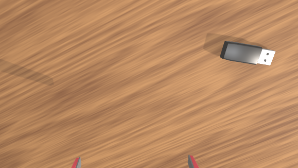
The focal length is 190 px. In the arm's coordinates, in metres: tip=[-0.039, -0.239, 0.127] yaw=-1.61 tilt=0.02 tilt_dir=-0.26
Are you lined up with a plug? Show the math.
Plug: pixel (246, 54)
Spot straight below the gripper: (134, 121)
Offset right in the picture: about 0.089 m
Offset up in the picture: about 0.066 m
Picture right, in the arm's axes = (cos(yaw), sin(yaw)) = (cos(-1.61), sin(-1.61)) = (-0.039, -0.999)
Picture up, in the arm's axes = (-sin(yaw), cos(yaw)) = (0.999, -0.039)
Move = offset right * picture right + offset up * picture up = 0.089 * (-0.039, -0.999) + 0.066 * (0.999, -0.039) = (0.062, -0.091) m
Goal = tip + move = (-0.039, -0.239) + (0.062, -0.091) = (0.023, -0.330) m
Length of the move = sqrt(0.062^2 + (-0.091)^2) = 0.110 m
Lined up (within 0.02 m)? 0.110 >= 0.02, so no
